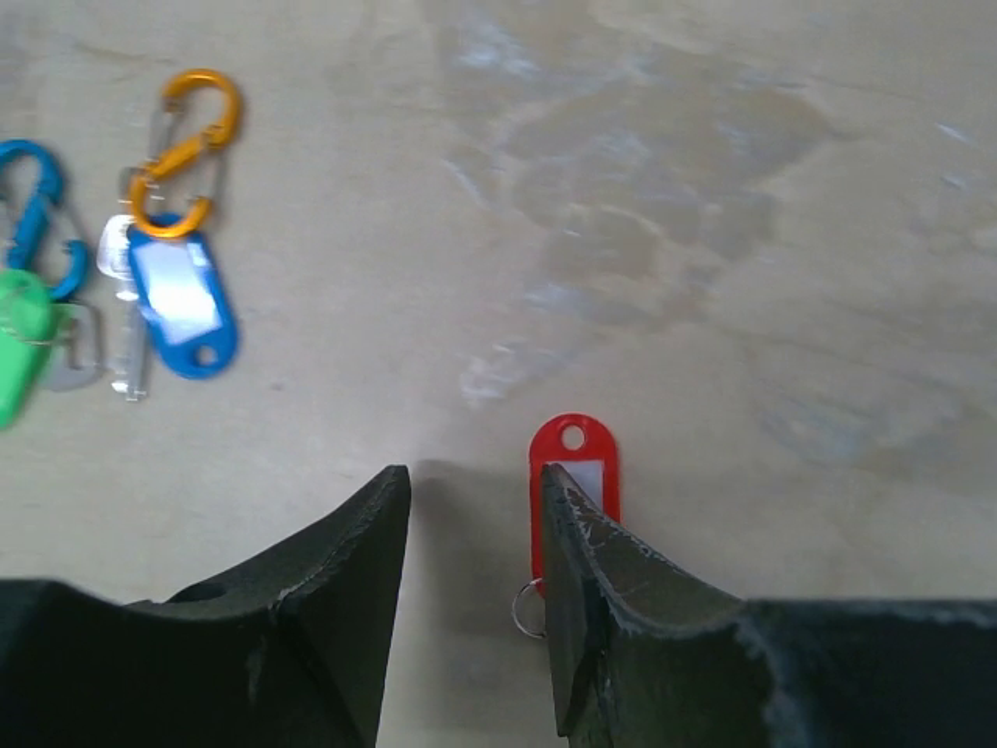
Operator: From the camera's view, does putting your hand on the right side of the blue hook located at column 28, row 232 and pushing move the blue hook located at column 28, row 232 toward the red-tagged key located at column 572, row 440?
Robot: no
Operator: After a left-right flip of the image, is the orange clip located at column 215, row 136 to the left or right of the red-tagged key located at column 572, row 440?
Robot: right
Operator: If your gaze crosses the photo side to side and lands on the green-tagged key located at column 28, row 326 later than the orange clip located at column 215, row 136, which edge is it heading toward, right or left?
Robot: left
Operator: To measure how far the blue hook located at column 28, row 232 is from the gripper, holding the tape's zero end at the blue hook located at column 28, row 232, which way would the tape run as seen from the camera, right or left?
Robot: right
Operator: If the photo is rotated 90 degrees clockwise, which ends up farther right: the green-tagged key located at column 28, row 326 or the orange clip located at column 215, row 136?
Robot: the orange clip
